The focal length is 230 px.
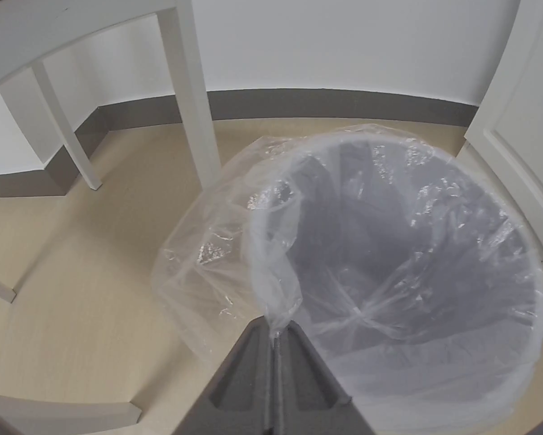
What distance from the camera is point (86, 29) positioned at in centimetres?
8.6

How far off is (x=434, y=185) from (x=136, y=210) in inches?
20.38

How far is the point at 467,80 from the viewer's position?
53.6cm

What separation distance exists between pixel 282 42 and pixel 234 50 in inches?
4.91

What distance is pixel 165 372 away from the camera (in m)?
0.283

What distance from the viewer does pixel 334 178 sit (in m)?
0.195

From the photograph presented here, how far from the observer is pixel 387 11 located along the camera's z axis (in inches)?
16.19

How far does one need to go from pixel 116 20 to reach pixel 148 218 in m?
0.398

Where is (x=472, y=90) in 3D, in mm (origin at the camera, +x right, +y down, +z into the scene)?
(685, -418, 560)

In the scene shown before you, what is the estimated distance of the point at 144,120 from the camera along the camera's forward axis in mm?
633

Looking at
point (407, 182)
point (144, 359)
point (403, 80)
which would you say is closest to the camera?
point (407, 182)

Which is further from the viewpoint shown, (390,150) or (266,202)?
(390,150)

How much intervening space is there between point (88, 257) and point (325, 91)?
0.714 metres

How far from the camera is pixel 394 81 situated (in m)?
0.567

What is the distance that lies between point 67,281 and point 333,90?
0.791 meters

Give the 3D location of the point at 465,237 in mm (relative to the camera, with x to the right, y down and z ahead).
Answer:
(178, 21, 175)

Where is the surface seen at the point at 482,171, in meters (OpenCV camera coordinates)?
(0.531, -0.107, 0.450)

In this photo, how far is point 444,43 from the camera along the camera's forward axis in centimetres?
45.3

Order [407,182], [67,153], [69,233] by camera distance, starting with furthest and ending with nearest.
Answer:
[67,153] → [69,233] → [407,182]

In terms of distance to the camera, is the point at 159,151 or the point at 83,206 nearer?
the point at 83,206

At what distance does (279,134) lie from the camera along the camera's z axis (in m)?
0.613

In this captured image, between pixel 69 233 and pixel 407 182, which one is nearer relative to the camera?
pixel 407 182

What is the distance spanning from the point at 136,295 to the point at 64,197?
1.244ft
